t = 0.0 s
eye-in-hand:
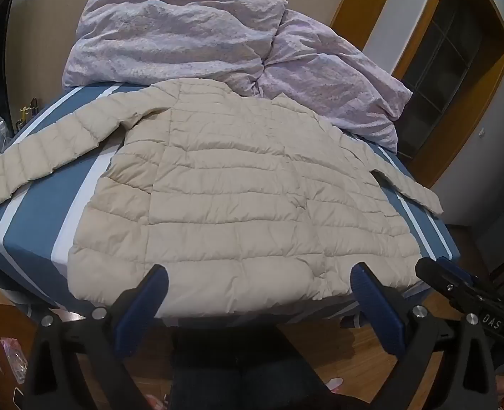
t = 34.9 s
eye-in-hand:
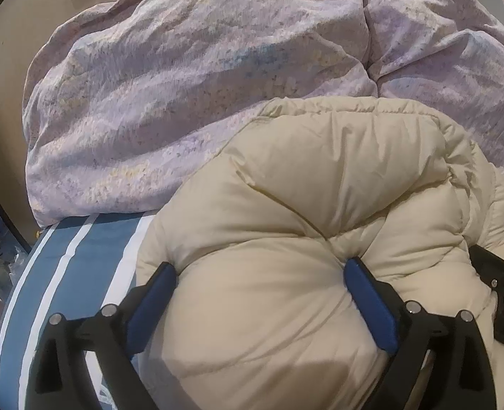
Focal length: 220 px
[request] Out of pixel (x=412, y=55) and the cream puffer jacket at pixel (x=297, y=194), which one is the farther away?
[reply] I'd go with pixel (x=412, y=55).
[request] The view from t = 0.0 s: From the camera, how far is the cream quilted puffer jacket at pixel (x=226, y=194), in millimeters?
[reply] The depth is 274 mm.
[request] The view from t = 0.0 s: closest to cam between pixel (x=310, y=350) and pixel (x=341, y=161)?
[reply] Pixel (x=341, y=161) is closer to the camera.
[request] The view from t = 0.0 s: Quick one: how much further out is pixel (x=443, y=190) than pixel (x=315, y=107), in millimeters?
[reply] Around 747 mm deeper.
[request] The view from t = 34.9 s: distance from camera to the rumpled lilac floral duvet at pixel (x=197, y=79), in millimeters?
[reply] Estimated at 189 mm.
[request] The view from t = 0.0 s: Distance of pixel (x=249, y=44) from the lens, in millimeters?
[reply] Its depth is about 508 mm.
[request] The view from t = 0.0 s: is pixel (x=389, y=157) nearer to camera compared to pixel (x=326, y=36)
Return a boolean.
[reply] false
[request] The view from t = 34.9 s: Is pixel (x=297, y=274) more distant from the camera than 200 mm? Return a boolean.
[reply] false
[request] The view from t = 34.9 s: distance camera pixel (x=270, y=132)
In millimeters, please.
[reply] 100 mm, roughly.
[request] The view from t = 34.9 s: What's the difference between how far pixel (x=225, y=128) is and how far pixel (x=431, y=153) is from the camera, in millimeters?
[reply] It's 130 mm farther away.
